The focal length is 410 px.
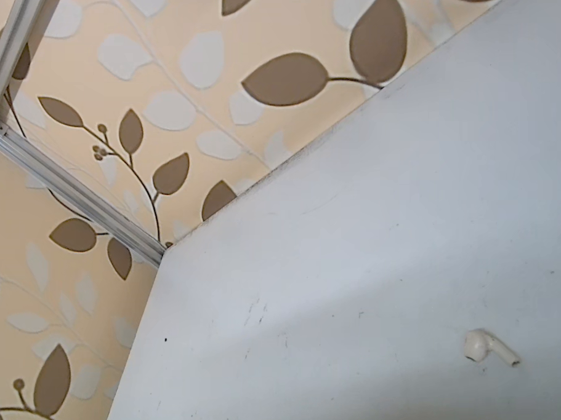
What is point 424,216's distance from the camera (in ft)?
1.324

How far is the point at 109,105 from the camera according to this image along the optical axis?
0.665 metres

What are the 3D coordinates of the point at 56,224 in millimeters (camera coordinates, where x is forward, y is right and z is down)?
(728, -432, 22)

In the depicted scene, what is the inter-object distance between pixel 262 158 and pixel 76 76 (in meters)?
0.328

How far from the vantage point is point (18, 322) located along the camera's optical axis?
1.932ft

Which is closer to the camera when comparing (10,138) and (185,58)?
(185,58)

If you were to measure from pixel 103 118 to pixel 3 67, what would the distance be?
0.174 m

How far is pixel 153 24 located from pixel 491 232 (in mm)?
479

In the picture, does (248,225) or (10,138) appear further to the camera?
(10,138)

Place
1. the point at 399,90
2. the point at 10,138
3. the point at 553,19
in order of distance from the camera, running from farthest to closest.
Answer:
the point at 10,138 → the point at 399,90 → the point at 553,19

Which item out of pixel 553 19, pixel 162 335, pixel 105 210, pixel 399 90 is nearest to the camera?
pixel 553 19

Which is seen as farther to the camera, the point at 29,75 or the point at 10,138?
the point at 10,138

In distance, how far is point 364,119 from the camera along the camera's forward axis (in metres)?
0.579

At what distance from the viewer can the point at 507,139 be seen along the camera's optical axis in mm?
398

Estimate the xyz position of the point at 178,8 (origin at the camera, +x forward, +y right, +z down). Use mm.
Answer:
(570, -141, -251)

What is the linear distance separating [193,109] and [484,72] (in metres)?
0.377

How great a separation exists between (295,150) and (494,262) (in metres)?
0.405

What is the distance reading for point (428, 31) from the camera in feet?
1.909

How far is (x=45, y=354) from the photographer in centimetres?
60.2

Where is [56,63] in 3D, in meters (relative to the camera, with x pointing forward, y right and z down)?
(0.625, -0.357, -0.222)

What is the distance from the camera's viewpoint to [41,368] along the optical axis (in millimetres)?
586

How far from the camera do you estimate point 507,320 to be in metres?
0.298

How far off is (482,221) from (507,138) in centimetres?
7.8
